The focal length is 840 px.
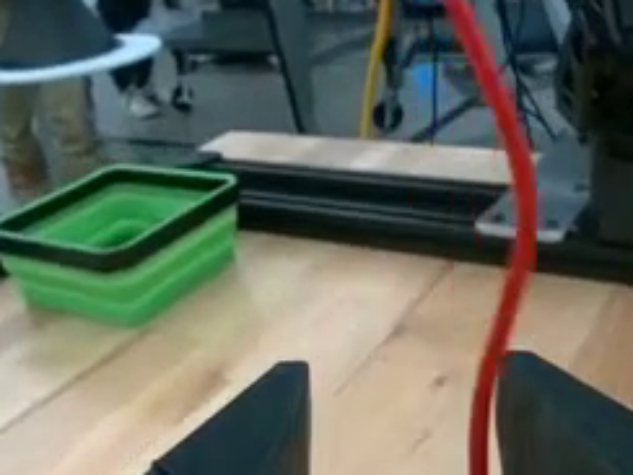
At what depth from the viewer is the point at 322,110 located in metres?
3.01

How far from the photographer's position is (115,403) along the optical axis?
39.5 centimetres

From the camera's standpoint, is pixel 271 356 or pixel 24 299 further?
pixel 24 299

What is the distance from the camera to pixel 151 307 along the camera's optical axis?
18.32 inches

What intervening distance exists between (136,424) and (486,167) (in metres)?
0.33

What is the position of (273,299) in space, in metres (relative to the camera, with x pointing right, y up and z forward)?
(-0.024, -0.035, 0.471)

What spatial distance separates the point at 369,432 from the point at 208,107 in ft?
10.97

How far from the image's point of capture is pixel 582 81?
0.41m

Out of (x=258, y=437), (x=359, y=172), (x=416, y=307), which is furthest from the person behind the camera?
(x=359, y=172)

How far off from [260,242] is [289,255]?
3.4cm

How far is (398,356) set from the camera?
0.40 m

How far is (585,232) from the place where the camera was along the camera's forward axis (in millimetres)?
448

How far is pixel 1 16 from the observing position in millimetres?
2891

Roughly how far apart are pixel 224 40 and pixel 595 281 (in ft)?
9.57

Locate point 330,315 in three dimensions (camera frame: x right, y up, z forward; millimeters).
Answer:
(8, -41, 447)

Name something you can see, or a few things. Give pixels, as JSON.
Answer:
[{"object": "red strand", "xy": [512, 294]}]

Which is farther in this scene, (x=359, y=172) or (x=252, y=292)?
(x=359, y=172)

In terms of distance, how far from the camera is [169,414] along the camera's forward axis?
1.255ft
